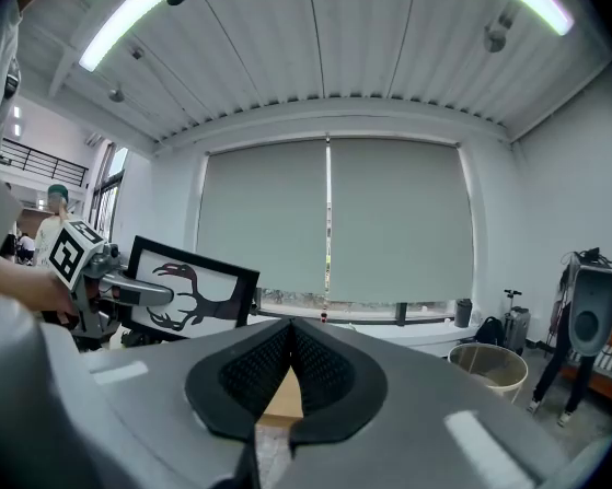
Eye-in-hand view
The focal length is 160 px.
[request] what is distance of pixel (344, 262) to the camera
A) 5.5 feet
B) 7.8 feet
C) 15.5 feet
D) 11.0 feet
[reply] A) 5.5 feet
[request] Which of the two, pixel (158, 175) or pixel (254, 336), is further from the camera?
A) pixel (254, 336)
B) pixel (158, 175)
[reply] B) pixel (158, 175)
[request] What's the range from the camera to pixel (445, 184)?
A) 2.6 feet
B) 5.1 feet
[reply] B) 5.1 feet
